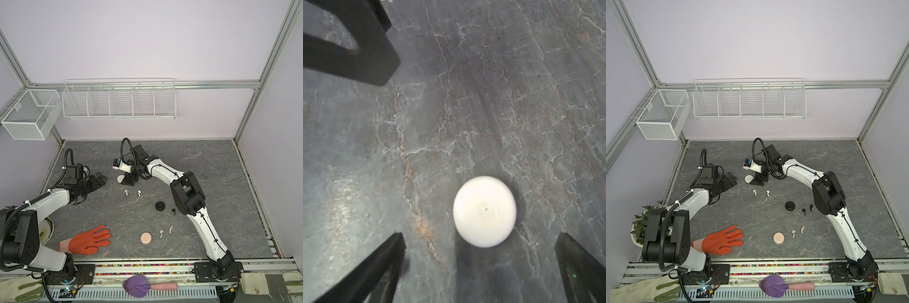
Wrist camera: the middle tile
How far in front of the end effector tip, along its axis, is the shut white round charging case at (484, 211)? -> approx. 0.032 m
